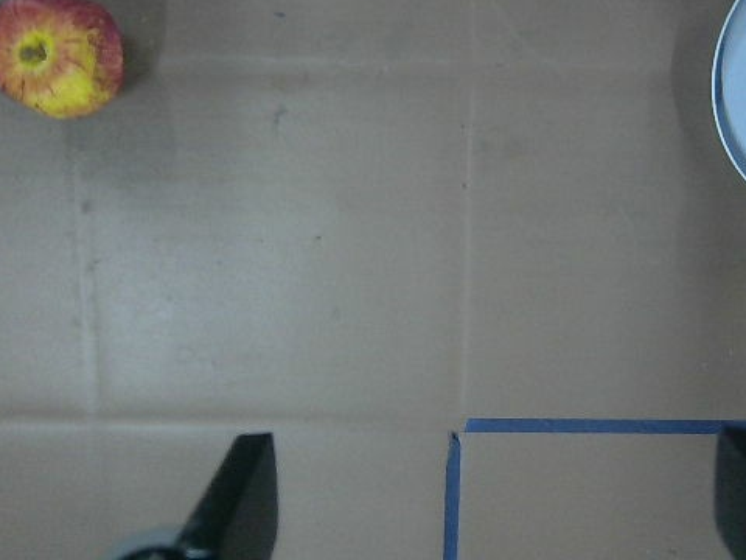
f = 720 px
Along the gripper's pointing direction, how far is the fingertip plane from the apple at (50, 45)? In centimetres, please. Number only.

23.9

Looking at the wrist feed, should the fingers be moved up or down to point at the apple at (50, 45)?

up

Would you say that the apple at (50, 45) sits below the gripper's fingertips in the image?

no

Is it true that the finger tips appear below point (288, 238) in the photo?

yes

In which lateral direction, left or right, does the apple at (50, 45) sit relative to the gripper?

left

